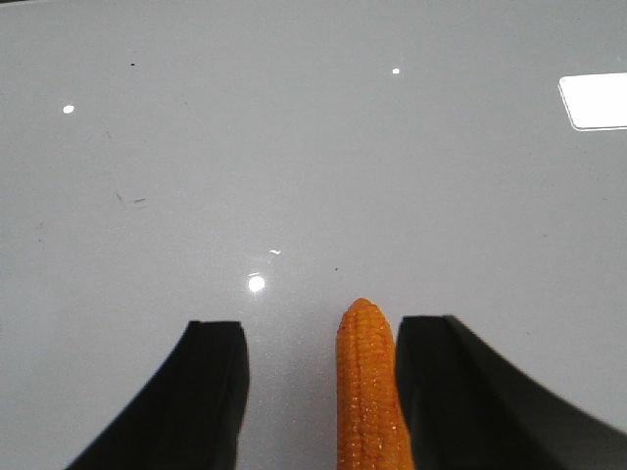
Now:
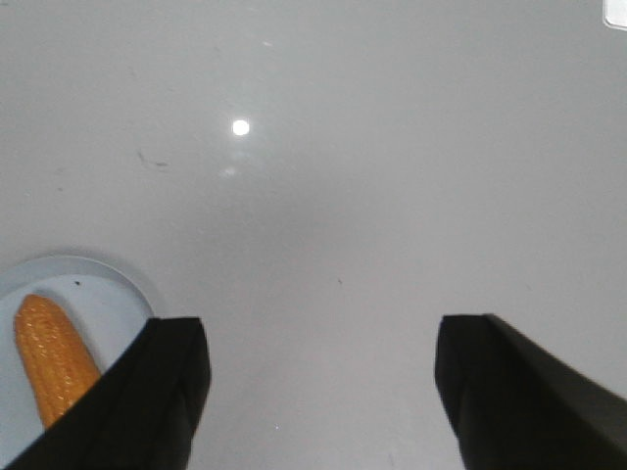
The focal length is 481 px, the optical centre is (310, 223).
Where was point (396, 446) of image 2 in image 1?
hidden
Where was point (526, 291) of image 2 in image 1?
[536, 238]
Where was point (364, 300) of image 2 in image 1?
[362, 279]
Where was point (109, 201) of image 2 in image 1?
[87, 240]
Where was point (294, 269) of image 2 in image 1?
[281, 265]
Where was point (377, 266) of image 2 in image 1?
[369, 246]
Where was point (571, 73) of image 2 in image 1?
[518, 58]
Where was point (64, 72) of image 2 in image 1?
[49, 149]
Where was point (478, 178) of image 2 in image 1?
[454, 152]
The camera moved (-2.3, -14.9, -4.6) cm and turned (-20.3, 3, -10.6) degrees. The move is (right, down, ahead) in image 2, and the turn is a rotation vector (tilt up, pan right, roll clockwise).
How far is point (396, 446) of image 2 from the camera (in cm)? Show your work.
In image 1: hidden, so can't triangulate
Depth ≈ 38.2 cm
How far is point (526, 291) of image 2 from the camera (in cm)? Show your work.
In image 1: (536, 238)
Lens distortion: small
Corrected for the turn = (536, 238) rotated by (20.3, -3, 10.6) degrees = (523, 106)
Shift in y = 106 − 291 = -185 px
Pixels from centre = 106 − 223 = -117 px
Depth = (focal length × move down − pixels from centre × move ahead) ÷ shift = (481 × (-14.9) − (-117) × (-4.6)) ÷ (-185) = (-7166.9 − 538.2) ÷ (-185) = -7705.1 ÷ (-185) = 41.6 cm
